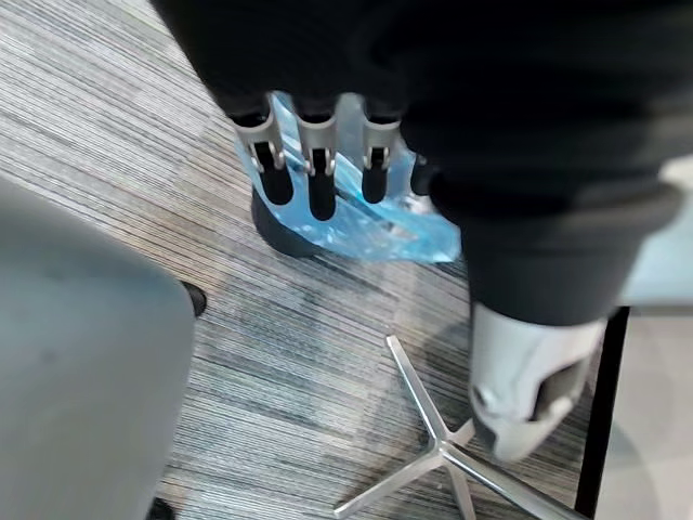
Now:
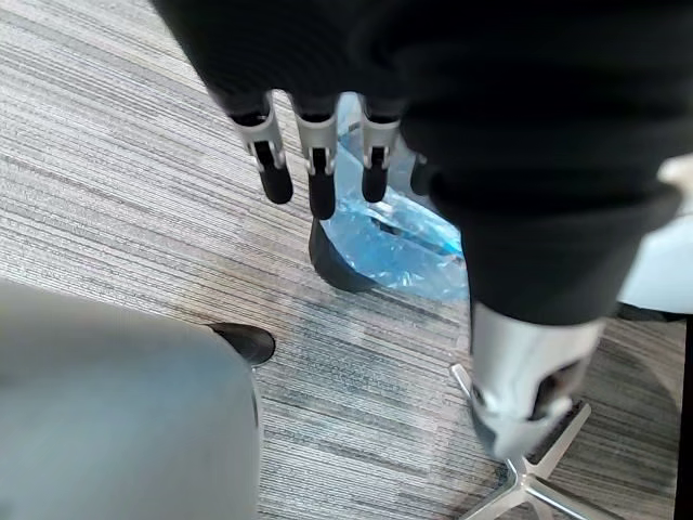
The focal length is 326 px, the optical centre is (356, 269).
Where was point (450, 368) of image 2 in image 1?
[386, 339]
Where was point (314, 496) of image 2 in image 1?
[237, 455]
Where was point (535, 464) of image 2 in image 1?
[454, 432]
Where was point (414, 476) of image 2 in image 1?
[340, 439]
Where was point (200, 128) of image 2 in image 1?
[139, 61]
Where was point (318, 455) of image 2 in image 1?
[245, 415]
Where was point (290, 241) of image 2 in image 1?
[231, 196]
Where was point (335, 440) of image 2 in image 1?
[263, 401]
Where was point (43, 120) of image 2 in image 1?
out of view
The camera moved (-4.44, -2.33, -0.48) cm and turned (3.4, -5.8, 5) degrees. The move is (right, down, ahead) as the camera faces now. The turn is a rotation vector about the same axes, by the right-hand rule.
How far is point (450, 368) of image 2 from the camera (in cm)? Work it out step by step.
Same point in image 1: (386, 339)
Lens distortion: small
With the camera's turn undone = (386, 339) rotated by (-3.4, 5.8, -5) degrees = (427, 356)
Disparity in x = 427 − 450 = -23 px
Pixels from centre = 427 − 356 = 71 px
Depth = (focal length × move right − pixels from centre × move ahead) / disparity = (326 × (-4.44) − 71 × (-0.48)) / (-23) = (-1447.44 − (-34.08)) / (-23) = -1413.36 / (-23) = 61.5 cm
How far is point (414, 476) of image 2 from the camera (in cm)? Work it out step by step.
Same point in image 1: (340, 439)
Lens distortion: small
With the camera's turn undone = (340, 439) rotated by (-3.4, 5.8, -5) degrees = (389, 464)
Disparity in x = 389 − 414 = -25 px
Pixels from centre = 389 − 356 = 33 px
Depth = (focal length × move right − pixels from centre × move ahead) / disparity = (326 × (-4.44) − 33 × (-0.48)) / (-25) = (-1447.44 − (-15.84)) / (-25) = -1431.6 / (-25) = 57.3 cm
